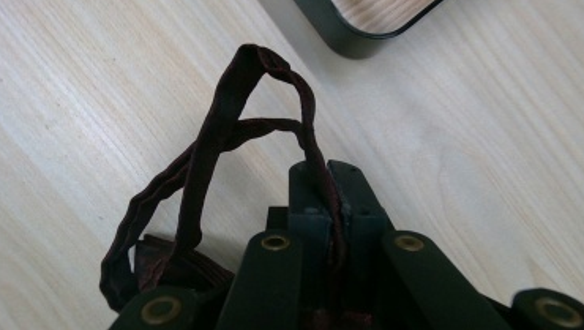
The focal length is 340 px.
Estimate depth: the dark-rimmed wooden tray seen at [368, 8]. It's about 161 mm away.
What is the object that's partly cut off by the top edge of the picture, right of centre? A dark-rimmed tray with a wood-look base
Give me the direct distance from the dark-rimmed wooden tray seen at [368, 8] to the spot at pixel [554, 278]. About 165 mm, straight-line.
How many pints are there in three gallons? 24 pints
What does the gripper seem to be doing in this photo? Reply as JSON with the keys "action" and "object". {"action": "gripping", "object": "dark red strap"}
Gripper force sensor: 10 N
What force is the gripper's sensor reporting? The gripper's sensor is reporting 10 N.
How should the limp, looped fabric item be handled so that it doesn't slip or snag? Pinch firmly and move slowly
